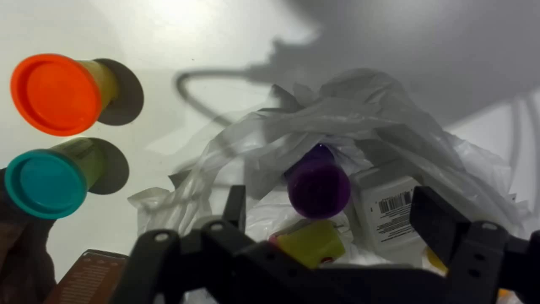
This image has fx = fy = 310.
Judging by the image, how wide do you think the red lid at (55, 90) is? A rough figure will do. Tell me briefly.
Around 5 centimeters across.
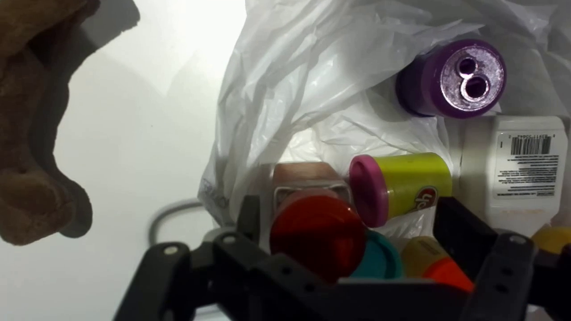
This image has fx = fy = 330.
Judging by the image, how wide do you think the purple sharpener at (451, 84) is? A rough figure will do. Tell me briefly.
Around 4 centimeters across.
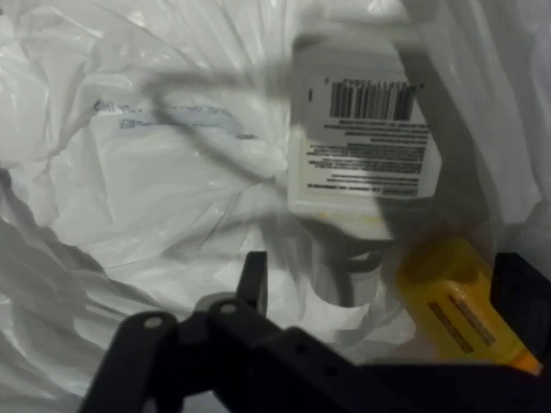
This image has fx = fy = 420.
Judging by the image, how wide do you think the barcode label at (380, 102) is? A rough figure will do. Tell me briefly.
Around 1 centimeter across.
